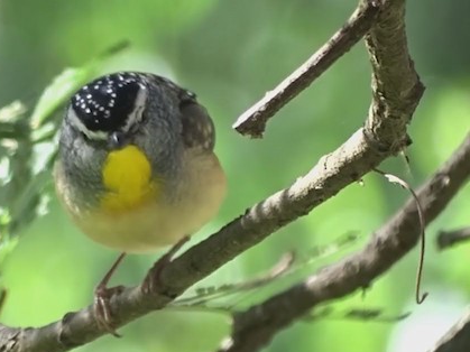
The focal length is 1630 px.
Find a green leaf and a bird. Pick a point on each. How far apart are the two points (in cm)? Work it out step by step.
Green leaf: at (68, 85), depth ≈ 44.6 cm
Bird: at (136, 168), depth ≈ 41.7 cm
Offset across the image ≈ 2.9 cm
Depth offset = 44.6 − 41.7 = 2.9 cm
Total distance = √(offset across the image² + depth offset²) = √(2.9² + 2.9²) = 4.1 cm
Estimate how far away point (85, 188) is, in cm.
42.4
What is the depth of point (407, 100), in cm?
29.0
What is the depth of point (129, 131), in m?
0.43
